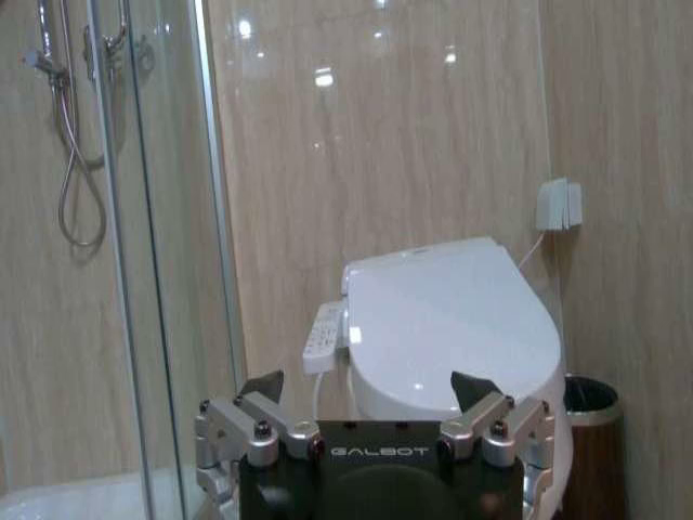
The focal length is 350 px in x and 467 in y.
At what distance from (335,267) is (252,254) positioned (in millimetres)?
294

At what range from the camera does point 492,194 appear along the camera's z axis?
1.22 metres

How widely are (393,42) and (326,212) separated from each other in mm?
501

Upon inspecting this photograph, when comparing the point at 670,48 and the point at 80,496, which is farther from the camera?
the point at 80,496

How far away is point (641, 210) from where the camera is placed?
0.85m

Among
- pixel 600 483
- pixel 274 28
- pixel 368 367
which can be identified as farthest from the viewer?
pixel 274 28

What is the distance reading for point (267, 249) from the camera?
1244 millimetres

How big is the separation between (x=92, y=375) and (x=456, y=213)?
1.38m

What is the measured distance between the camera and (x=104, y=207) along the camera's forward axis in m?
1.24

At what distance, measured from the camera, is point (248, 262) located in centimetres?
124.7

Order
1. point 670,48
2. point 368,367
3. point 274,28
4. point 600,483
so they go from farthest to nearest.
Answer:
point 274,28, point 600,483, point 670,48, point 368,367

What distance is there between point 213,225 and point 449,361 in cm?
92.4

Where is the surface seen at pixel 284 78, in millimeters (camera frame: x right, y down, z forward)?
(-227, -475, 1237)

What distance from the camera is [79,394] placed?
4.168 feet

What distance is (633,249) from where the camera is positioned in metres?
0.88

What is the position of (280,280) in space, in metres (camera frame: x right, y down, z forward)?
(-0.240, 0.055, 1.245)

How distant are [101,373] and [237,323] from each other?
1.730 ft

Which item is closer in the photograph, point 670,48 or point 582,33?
point 670,48

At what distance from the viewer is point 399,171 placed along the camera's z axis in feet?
4.04

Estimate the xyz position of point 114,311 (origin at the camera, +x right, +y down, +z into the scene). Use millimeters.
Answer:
(-836, 142, 1245)

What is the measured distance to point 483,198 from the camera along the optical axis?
1226mm

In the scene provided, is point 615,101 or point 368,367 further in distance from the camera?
point 615,101

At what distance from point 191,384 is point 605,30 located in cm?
150.6
